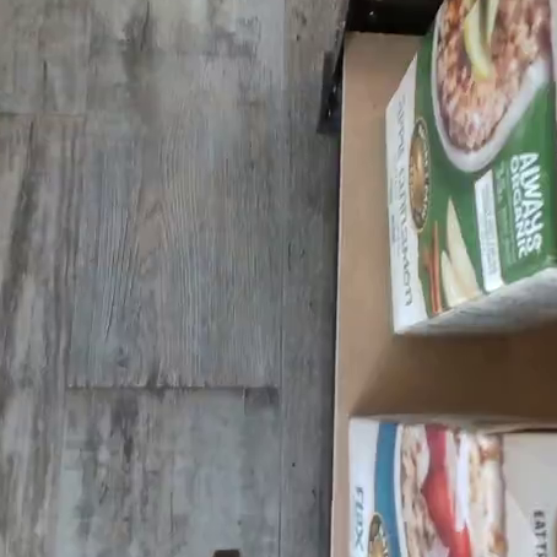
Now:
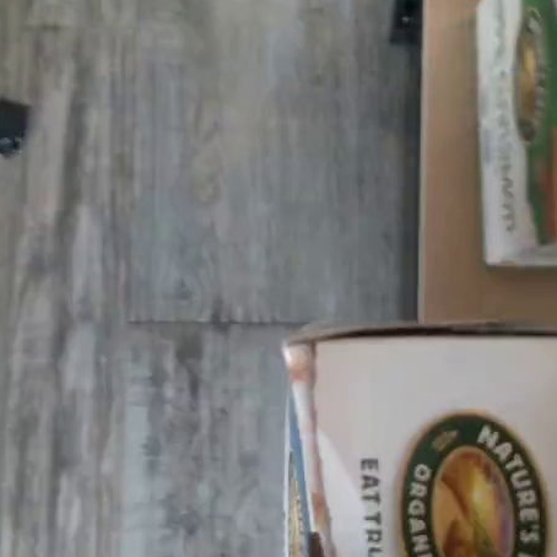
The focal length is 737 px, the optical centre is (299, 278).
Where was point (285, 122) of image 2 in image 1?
[221, 202]
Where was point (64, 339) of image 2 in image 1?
[5, 403]
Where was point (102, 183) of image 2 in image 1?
[48, 256]
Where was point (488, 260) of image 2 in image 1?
[396, 330]
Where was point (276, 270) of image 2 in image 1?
[210, 338]
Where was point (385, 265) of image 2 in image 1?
[312, 334]
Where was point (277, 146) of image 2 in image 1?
[214, 224]
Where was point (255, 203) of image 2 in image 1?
[192, 275]
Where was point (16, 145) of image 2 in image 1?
out of view
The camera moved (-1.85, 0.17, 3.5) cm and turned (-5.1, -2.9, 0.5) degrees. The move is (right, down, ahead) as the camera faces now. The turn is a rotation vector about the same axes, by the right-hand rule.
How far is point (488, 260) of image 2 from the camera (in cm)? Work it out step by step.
In image 1: (396, 330)
Lens distortion: small
With the camera's turn undone = (396, 330) rotated by (5.1, 2.9, -0.5) degrees = (434, 263)
Shift in x = 434 - 488 = -54 px
Pixels from centre = 434 - 299 = 135 px
Depth = (focal length · move right - pixels from centre · move ahead) / shift = (737 · (-1.85) - 135 · 3.5) / (-54) = (-1363.45 - 472.5) / (-54) = -1835.95 / (-54) = 34.0 cm
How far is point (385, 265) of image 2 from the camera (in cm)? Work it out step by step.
In image 1: (312, 334)
Lens distortion: small
With the camera's turn undone = (312, 334) rotated by (5.1, 2.9, -0.5) degrees = (350, 268)
Shift in x = 350 - 385 = -35 px
Pixels from centre = 350 - 299 = 51 px
Depth = (focal length · move right - pixels from centre · move ahead) / shift = (737 · (-1.85) - 51 · 3.5) / (-35) = (-1363.45 - 178.5) / (-35) = -1541.95 / (-35) = 44.1 cm
